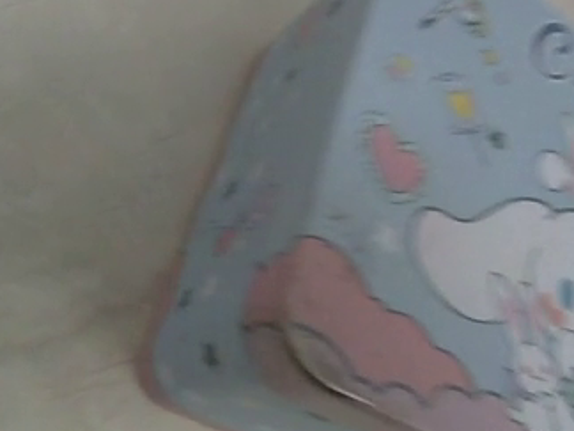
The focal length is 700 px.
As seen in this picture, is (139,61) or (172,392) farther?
(139,61)

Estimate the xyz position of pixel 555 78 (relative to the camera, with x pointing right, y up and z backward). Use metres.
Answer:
(0.072, 0.036, -0.182)

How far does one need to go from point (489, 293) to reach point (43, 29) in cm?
13.6

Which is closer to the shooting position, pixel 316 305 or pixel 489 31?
pixel 316 305

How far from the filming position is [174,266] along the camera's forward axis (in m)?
0.192

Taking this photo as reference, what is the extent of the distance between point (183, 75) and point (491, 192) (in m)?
0.103

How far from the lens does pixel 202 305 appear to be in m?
0.155

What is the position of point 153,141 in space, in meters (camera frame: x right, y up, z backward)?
(-0.037, 0.021, -0.200)

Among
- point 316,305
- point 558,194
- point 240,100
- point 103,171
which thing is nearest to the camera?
point 316,305

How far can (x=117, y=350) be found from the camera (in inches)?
6.94

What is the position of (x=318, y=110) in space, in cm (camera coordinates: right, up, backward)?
(0.7, 2.2, -14.6)

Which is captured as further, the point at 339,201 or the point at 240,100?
the point at 240,100

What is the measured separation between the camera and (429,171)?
14.6 cm

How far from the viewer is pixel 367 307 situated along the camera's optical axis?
0.127 meters

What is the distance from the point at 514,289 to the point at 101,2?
0.140 m

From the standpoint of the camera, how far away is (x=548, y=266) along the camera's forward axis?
0.521 ft

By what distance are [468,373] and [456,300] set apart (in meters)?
0.015

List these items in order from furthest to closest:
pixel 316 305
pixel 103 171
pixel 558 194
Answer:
pixel 103 171 → pixel 558 194 → pixel 316 305

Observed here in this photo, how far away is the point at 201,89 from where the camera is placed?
0.703ft

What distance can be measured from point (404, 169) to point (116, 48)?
0.102 m

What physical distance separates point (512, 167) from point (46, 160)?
0.116 metres

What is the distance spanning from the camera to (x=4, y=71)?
183mm

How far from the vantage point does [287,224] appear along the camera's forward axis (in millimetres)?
130
